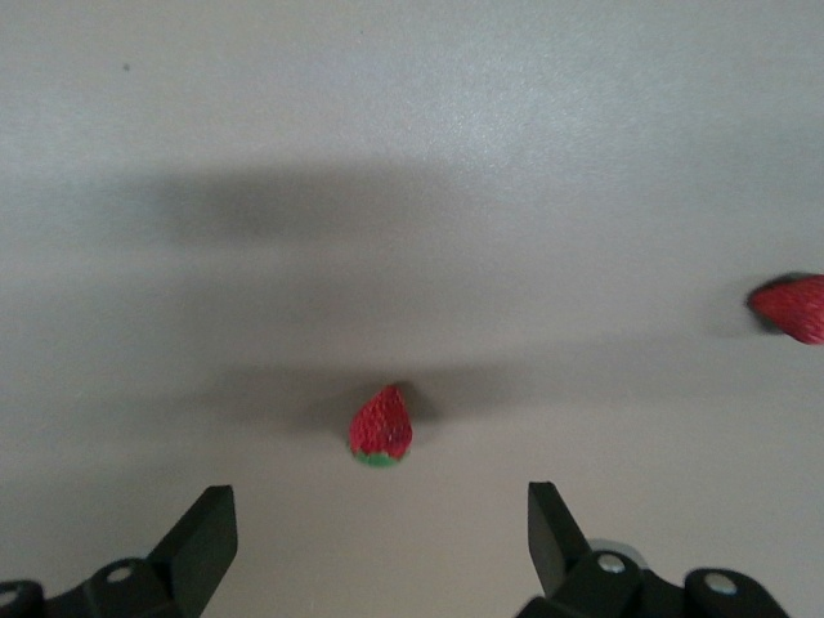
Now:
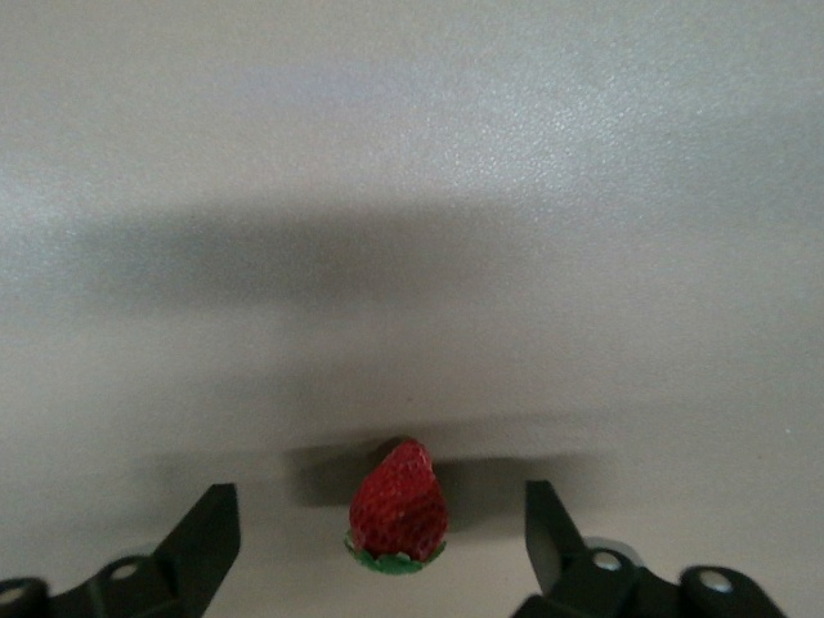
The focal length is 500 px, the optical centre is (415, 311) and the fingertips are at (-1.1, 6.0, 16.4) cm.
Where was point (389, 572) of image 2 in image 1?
[374, 465]
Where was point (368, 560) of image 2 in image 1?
[361, 457]
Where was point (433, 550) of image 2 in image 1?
[403, 451]
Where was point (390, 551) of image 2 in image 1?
[377, 451]
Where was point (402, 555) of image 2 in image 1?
[383, 453]
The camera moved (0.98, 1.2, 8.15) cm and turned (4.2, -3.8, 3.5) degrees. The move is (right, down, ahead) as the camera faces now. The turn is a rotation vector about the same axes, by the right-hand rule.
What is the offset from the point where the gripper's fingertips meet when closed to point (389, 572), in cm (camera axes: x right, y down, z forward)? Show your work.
In image 1: (374, 465)
Lens distortion: small
Corrected for the turn = (374, 465) rotated by (-4.2, 3.8, -3.5) degrees = (417, 507)
Parallax in y = 507 − 572 = -65 px
Pixels from centre = 507 − 311 = 196 px
Depth = (focal length × move down − pixels from centre × move ahead) ÷ parallax = (500 × 1.2 − 196 × 8.15) ÷ (-65) = (600 − 1597.4) ÷ (-65) = -997.4 ÷ (-65) = 15.3 cm
Right of the camera = (x − centre x) × depth ÷ focal length = (389 − 415) × 15.3 ÷ 500 = -0.8 cm
Down from the camera = (y − centre y) × depth ÷ focal length = (572 − 311) × 15.3 ÷ 500 = 8.0 cm
Offset = (right, down, depth) − fingertips = (-0.8, 8.0, 15.3) − (-1.1, 6.0, 16.4) = (0.3, 2.0, -1.1) cm
Would the fingertips close on that exact spot? no
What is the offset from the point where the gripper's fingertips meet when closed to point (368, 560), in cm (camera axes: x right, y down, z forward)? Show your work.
In image 1: (361, 457)
Lens distortion: small
Corrected for the turn = (361, 457) rotated by (-4.2, 3.8, -3.5) degrees = (404, 499)
Parallax in y = 499 − 560 = -61 px
Pixels from centre = 499 − 311 = 188 px
Depth = (focal length × move down − pixels from centre × move ahead) ÷ parallax = (500 × 1.2 − 188 × 8.15) ÷ (-61) = (600 − 1532.2) ÷ (-61) = -932.2 ÷ (-61) = 15.3 cm
Right of the camera = (x − centre x) × depth ÷ focal length = (368 − 415) × 15.3 ÷ 500 = -1.4 cm
Down from the camera = (y − centre y) × depth ÷ focal length = (560 − 311) × 15.3 ÷ 500 = 7.6 cm
Offset = (right, down, depth) − fingertips = (-1.4, 7.6, 15.3) − (-1.1, 6.0, 16.4) = (-0.3, 1.6, -1.1) cm
Would the fingertips close on that exact spot? maybe
